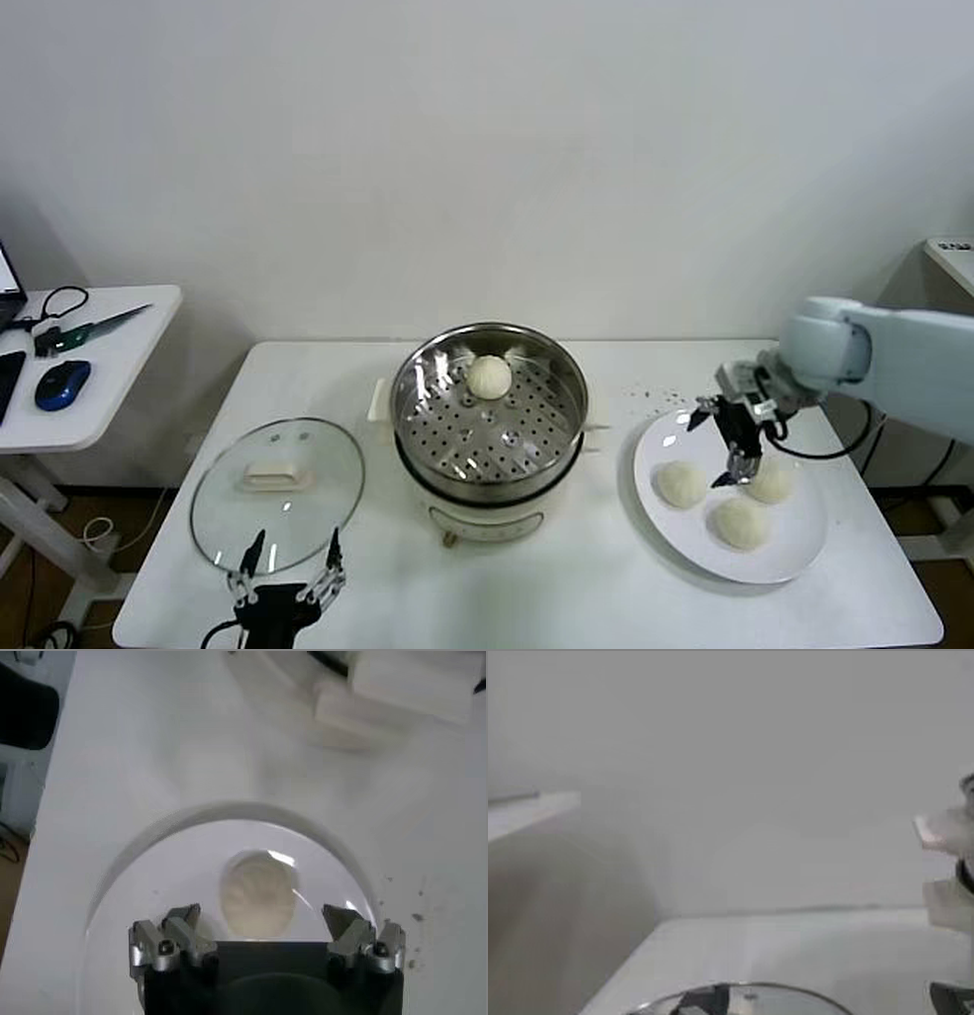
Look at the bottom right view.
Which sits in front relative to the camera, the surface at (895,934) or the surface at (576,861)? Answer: the surface at (895,934)
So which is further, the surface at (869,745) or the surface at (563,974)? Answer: the surface at (563,974)
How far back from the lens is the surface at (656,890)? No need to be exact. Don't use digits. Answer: thirty-one inches
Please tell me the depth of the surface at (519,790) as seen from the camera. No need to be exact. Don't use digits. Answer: thirty-one inches
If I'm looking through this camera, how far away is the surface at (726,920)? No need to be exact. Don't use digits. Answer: twenty-nine inches
